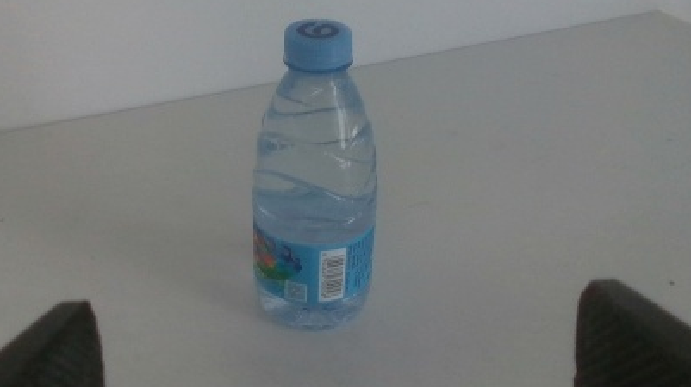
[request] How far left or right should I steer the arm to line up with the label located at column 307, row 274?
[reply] 1.0 centimeters left, more or less.
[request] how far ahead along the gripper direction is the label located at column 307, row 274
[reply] Still 24.9 centimeters.
